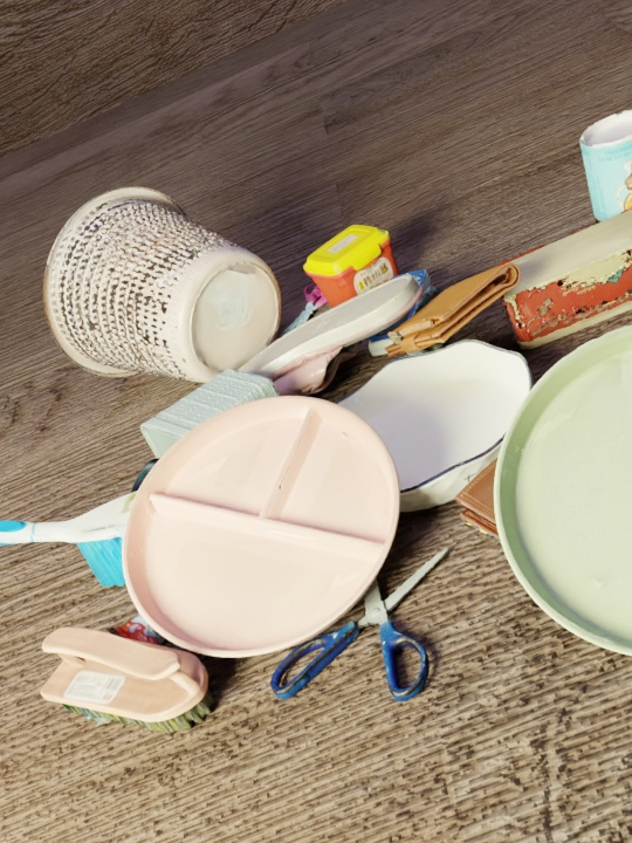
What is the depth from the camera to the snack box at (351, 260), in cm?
122.0
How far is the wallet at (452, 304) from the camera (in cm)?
101.0
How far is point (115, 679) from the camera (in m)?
0.771
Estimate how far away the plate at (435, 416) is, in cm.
94.1
